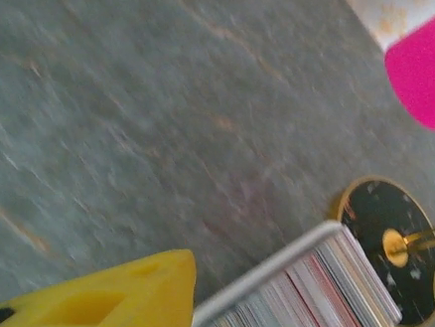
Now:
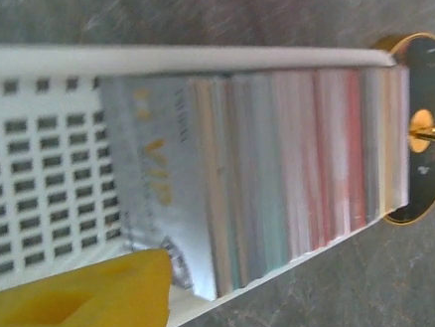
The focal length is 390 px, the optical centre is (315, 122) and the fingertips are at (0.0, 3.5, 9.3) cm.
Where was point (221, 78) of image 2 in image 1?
[230, 311]
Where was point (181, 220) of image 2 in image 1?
out of view
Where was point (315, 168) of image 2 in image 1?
out of view
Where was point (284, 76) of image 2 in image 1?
[267, 286]
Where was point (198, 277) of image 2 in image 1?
out of view
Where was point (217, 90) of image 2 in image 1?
[231, 320]
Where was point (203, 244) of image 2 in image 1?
out of view
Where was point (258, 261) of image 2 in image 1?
out of view
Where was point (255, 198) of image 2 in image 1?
out of view
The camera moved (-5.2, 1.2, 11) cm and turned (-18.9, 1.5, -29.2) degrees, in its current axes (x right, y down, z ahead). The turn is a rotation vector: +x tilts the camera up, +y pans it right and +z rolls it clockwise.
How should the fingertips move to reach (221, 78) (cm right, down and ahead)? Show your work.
In image 1: (230, 311)
Lens distortion: small
Corrected for the turn = (230, 311) rotated by (18.9, -1.5, 29.2) degrees = (181, 114)
Disparity in x = 181 − 221 = -40 px
Pixels from centre = 181 − 315 = -134 px
Depth = (focal length × move right − pixels from centre × move ahead) / disparity = (390 × (-5.2) − (-134) × 11) / (-40) = (-2028 − (-1474)) / (-40) = -554 / (-40) = 13.8 cm
Right of the camera = (x − centre x) × depth / focal length = (221 − 315) × 13.8 / 390 = -3.3 cm
Down from the camera = (y − centre y) × depth / focal length = (78 − 122) × 13.8 / 390 = -1.6 cm
From the fingertips = (right, down, depth) − fingertips = (-3.3, -1.6, 13.8) − (0.0, 3.5, 9.3) = (-3.3, -5.1, 4.5) cm
Is that point where the fingertips would close? no
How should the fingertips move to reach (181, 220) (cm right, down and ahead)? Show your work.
In image 1: out of view, so can't triangulate
Depth by eye ≈ 14.3 cm
Right of the camera = (x − centre x) × depth / focal length = (181 − 315) × 14.3 / 390 = -4.9 cm
Down from the camera = (y − centre y) × depth / focal length = (220 − 122) × 14.3 / 390 = 3.6 cm
From the fingertips = (right, down, depth) − fingertips = (-4.9, 3.6, 14.3) − (0.0, 3.5, 9.3) = (-4.9, 0.1, 5.0) cm
Is that point where the fingertips would close? no
